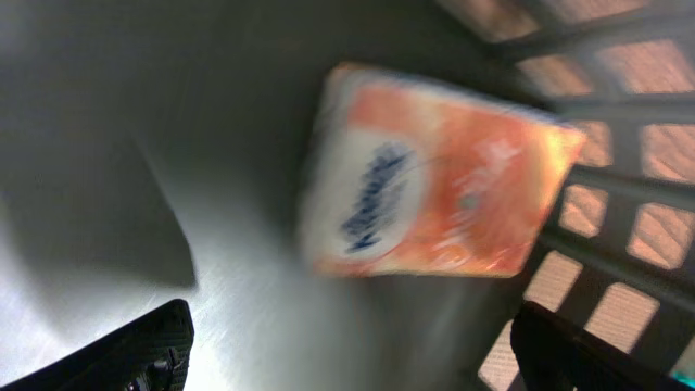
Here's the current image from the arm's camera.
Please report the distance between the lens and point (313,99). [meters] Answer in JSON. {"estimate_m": 0.099}
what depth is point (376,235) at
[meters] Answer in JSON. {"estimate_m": 0.097}
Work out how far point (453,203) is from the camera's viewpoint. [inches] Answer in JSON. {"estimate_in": 4.0}
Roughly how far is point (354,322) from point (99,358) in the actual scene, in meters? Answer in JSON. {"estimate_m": 0.081}
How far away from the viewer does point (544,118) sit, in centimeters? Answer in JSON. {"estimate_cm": 10.3}
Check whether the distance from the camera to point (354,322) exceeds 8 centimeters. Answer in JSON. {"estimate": true}
